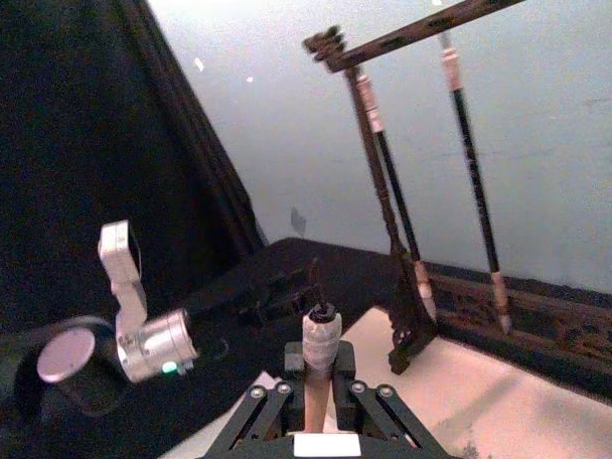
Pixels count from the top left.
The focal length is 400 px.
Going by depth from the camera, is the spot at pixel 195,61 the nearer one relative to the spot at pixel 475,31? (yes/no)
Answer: no
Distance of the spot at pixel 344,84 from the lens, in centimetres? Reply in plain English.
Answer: I'd estimate 60.0 centimetres.
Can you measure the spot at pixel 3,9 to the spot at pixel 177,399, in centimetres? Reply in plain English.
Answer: That's roughly 83.4 centimetres.
